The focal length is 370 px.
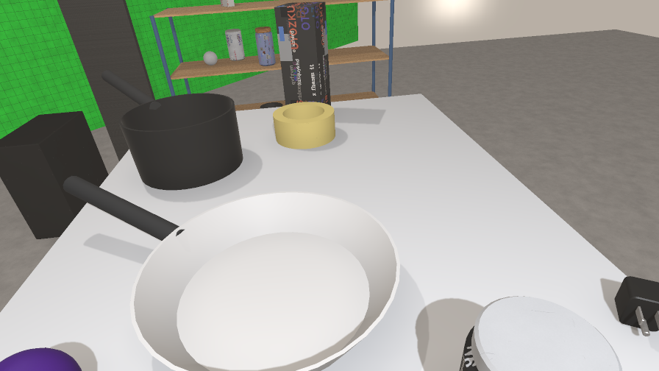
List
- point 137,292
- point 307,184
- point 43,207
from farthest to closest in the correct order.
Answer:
point 43,207 → point 307,184 → point 137,292

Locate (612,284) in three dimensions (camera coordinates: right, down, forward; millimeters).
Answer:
(271, 95, 359)

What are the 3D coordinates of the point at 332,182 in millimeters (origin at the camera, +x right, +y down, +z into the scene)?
(4, -4, 551)

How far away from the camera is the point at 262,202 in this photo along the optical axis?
44.7 cm

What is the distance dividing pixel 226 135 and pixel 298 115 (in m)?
0.192

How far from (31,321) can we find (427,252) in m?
0.401

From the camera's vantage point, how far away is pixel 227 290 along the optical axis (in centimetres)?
37.4

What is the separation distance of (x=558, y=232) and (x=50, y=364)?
0.489 meters

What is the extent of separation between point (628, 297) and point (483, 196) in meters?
0.210

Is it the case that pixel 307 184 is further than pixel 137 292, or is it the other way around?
pixel 307 184

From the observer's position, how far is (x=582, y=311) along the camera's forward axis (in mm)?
334

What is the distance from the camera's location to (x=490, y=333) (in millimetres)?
202

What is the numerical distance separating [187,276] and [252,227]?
0.091 meters

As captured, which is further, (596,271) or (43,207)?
(43,207)

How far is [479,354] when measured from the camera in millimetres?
194

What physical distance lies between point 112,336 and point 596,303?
17.35 inches

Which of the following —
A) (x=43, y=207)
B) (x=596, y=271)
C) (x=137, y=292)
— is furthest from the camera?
(x=43, y=207)

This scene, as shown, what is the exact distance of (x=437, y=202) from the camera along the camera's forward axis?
49.4cm

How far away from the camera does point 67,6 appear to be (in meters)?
1.615

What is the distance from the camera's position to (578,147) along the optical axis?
2189 millimetres

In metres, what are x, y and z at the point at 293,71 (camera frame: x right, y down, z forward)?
(-0.070, -0.221, 0.724)

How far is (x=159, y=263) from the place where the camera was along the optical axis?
1.203ft
